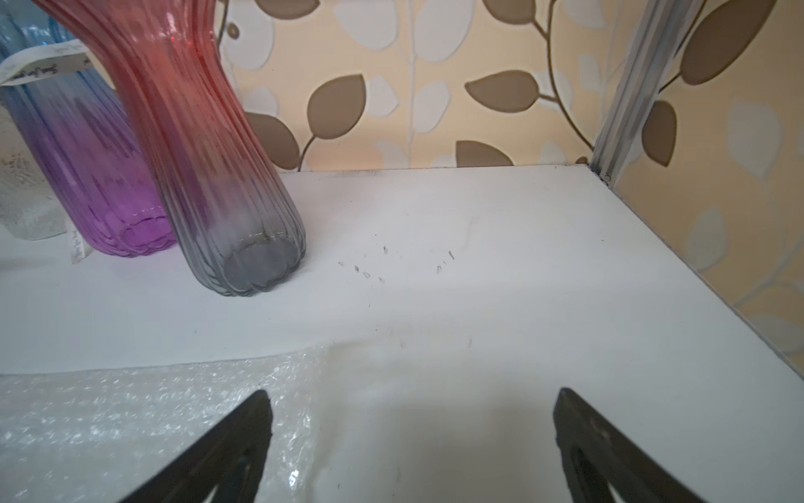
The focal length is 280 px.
[INFO] the vase located at column 233, row 215 lateral side vs the fingertips: Left.
[INFO] the bubble wrap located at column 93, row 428 along-axis distance ahead of gripper: 4.9 cm.
[INFO] TCP approach offset of the vase located at column 233, row 215: 15.1 cm.
[INFO] lateral correction for the bubble wrap: Left.
[INFO] Tool tip up/down in camera frame to the bubble wrap: Down.
